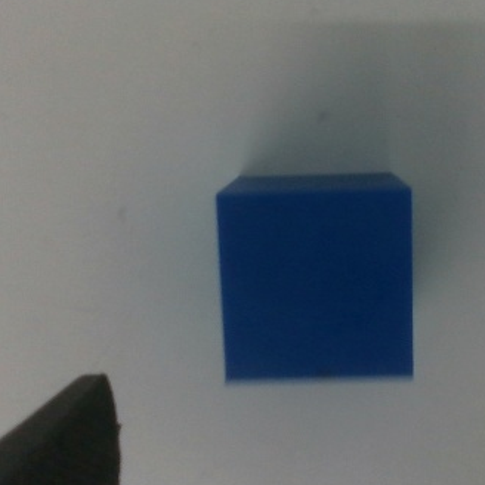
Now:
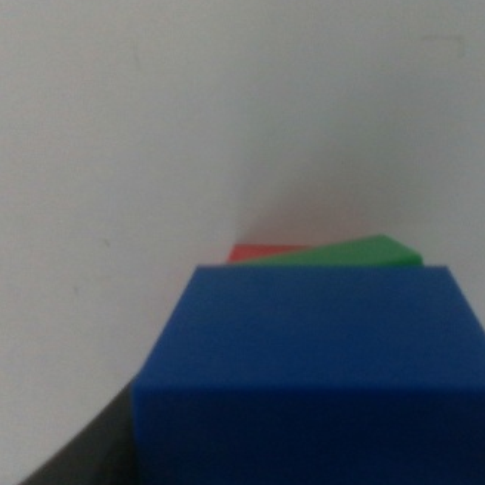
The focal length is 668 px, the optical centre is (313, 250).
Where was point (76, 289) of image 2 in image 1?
out of view
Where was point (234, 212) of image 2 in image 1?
out of view
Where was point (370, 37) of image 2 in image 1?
out of view
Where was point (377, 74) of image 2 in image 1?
out of view
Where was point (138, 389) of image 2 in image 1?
on the gripper
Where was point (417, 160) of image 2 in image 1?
out of view
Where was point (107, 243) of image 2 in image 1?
out of view
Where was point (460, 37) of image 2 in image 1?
out of view
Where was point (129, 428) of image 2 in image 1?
on the gripper
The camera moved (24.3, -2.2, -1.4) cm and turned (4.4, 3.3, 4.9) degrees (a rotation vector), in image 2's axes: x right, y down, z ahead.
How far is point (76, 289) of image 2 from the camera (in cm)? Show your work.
Same point in image 1: out of view, so can't triangulate
Estimated depth ≈ 24.3 cm
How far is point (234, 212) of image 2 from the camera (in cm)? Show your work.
Same point in image 1: out of view, so can't triangulate
Estimated depth ≈ 24.3 cm
